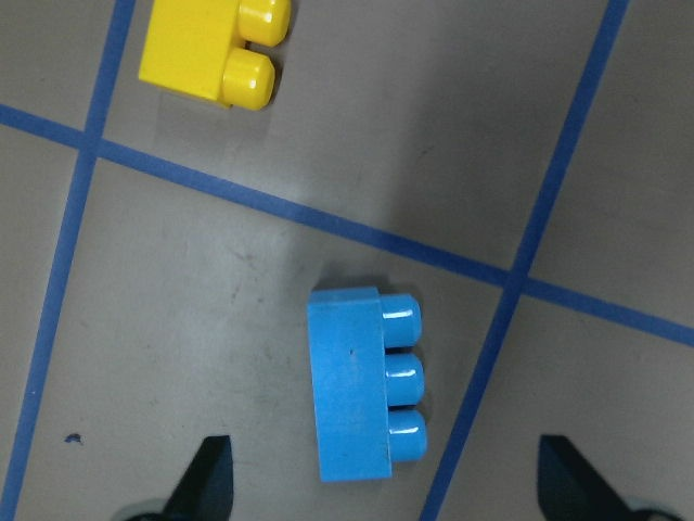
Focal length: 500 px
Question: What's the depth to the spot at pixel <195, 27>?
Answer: 22.7 cm

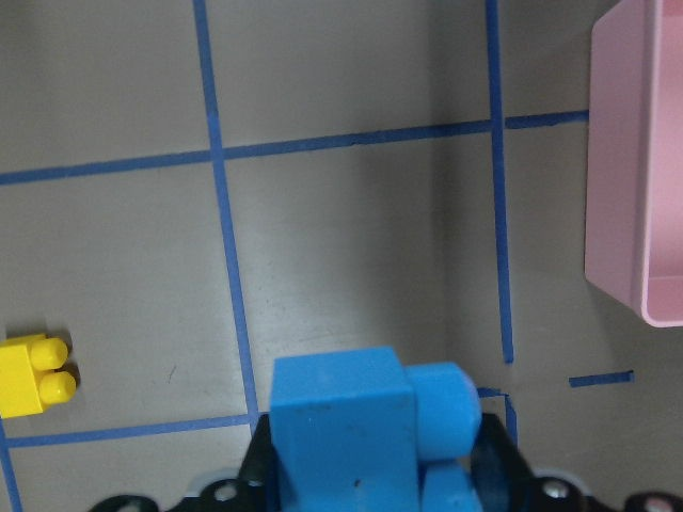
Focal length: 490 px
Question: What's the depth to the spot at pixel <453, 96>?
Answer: 42.1 cm

